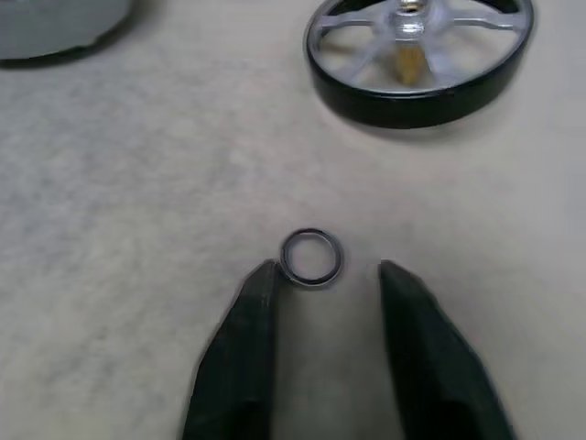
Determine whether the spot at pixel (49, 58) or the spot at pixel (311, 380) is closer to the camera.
Of the spot at pixel (49, 58) and the spot at pixel (311, 380), nearest the camera position is the spot at pixel (311, 380).

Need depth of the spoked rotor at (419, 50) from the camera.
From where the picture was taken, the spoked rotor at (419, 50) is about 124 millimeters away.

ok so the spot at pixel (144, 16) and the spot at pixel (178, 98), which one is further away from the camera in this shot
Comparing the spot at pixel (144, 16) with the spot at pixel (178, 98), the object at greater depth is the spot at pixel (144, 16).

